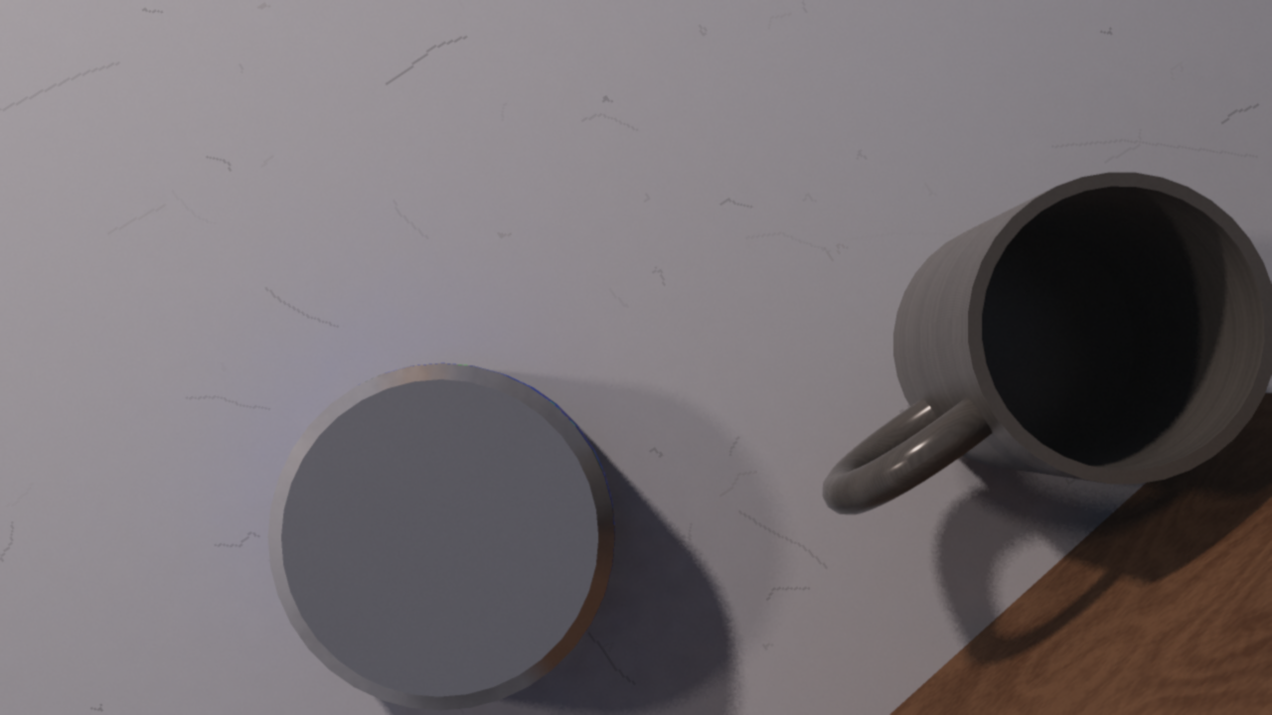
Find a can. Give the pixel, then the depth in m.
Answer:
(441,536), 0.407 m

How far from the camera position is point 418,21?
44.6 centimetres

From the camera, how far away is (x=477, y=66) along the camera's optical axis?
446 millimetres

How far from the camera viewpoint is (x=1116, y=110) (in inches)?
17.64

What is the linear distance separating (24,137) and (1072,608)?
29.5 centimetres

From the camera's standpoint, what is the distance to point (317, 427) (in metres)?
0.409

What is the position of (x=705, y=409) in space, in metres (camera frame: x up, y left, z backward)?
(-0.014, -0.018, -0.444)

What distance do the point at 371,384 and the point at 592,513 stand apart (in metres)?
0.063

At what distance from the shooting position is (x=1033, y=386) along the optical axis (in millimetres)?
441

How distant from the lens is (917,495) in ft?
1.457

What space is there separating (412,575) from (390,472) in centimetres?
2.6

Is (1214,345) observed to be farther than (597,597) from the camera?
No

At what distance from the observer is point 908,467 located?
1.195ft

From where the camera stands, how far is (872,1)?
0.448 m

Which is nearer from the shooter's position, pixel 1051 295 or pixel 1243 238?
pixel 1243 238

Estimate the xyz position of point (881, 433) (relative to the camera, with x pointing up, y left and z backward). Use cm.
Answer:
(-1.9, -6.2, -41.9)

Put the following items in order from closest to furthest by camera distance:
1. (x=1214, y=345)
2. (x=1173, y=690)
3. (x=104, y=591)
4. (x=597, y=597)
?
(x=1173, y=690)
(x=1214, y=345)
(x=597, y=597)
(x=104, y=591)

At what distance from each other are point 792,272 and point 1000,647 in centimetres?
11.1
